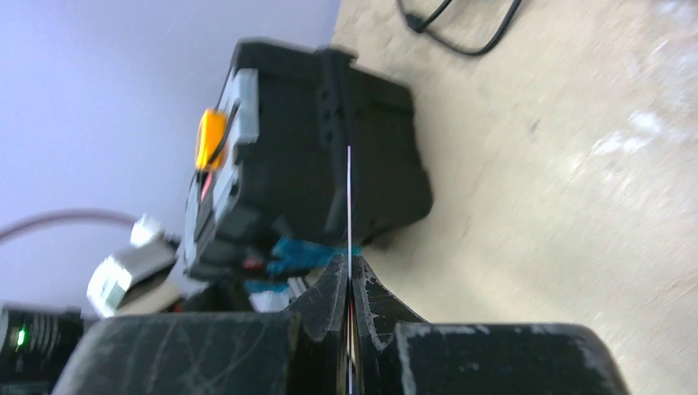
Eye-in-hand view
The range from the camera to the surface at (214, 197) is 37.8 centimetres.
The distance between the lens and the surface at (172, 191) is 67.2 centimetres.
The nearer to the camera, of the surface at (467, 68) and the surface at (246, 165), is the surface at (246, 165).
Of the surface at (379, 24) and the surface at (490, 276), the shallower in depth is the surface at (490, 276).
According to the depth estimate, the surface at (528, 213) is 29.2 centimetres from the camera.
